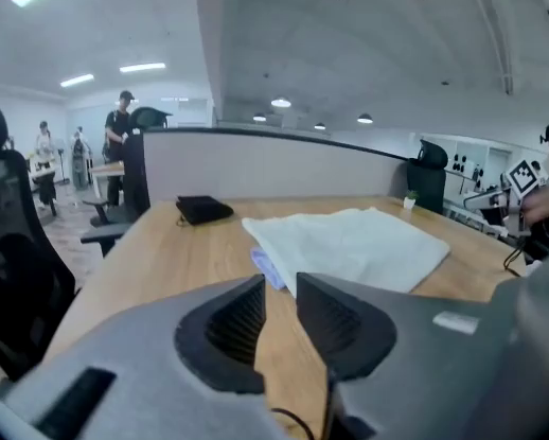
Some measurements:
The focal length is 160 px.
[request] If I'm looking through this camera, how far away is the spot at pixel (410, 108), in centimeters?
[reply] 337.1cm
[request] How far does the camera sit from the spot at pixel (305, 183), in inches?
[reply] 26.6in
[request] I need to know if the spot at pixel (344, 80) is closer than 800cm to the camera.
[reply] yes
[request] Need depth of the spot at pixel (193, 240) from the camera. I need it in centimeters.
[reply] 32.6cm
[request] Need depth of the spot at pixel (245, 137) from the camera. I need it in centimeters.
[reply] 51.6cm
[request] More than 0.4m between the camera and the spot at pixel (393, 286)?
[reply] no
